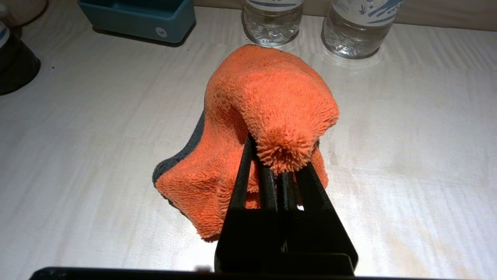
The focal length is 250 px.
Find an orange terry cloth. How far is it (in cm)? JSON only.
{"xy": [270, 100], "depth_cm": 11.0}
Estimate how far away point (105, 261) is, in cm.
16.9
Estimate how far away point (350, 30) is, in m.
0.24
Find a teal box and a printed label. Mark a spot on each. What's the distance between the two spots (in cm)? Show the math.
Teal box: pixel (156, 20), depth ≈ 25.2 cm
Printed label: pixel (370, 13), depth ≈ 22.0 cm
Gap across the image ≈ 20.0 cm
Depth gap = 25.2 − 22.0 = 3.2 cm
Distance = √(gap across the image² + depth gap²) = √(20.0² + 3.2²) = 20.3 cm
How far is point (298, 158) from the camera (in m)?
0.10
